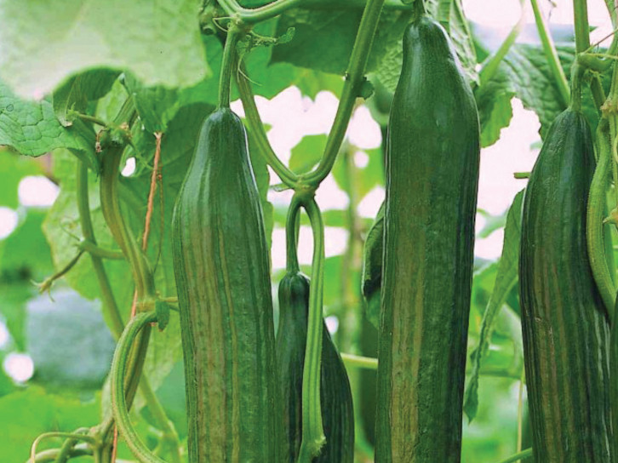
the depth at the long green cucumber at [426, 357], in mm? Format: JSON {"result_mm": 730}
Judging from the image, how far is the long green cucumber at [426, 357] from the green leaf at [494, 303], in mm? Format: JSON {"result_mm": 209}
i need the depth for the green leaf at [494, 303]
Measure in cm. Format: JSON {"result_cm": 93.2}
